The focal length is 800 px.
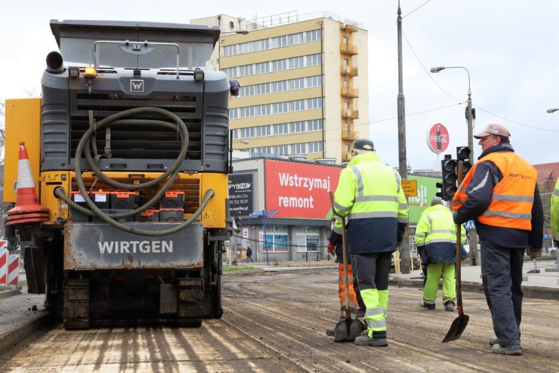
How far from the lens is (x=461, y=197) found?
24.6 feet

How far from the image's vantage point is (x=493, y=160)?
739 centimetres

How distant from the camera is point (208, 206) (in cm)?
962

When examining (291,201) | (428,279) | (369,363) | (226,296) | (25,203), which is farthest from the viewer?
(291,201)

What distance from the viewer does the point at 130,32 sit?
35.3 ft

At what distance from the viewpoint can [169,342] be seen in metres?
8.27

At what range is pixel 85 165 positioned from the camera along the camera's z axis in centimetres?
936

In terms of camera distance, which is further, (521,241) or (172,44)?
(172,44)

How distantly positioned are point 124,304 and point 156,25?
12.3 feet

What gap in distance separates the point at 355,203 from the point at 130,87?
3178 millimetres

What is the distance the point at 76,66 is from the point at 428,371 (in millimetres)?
6151

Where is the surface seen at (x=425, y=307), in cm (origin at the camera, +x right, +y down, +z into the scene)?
(235, 194, 1280)

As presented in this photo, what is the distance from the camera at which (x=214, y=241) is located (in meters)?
9.92

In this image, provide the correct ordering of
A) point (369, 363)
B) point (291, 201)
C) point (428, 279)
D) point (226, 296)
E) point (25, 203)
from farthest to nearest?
1. point (291, 201)
2. point (226, 296)
3. point (428, 279)
4. point (25, 203)
5. point (369, 363)

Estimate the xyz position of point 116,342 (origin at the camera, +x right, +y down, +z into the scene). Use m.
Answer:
(-1.70, 1.62, 8.27)

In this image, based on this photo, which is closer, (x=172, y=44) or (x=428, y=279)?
(x=172, y=44)

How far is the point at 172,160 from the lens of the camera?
380 inches

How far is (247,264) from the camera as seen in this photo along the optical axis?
1988 inches

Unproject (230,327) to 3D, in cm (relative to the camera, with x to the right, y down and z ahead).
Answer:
(-60, 171, 962)

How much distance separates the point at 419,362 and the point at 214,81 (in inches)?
179

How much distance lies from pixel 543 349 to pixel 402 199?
6.78 feet

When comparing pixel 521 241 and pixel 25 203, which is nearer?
pixel 521 241

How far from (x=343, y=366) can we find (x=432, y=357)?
0.91 meters
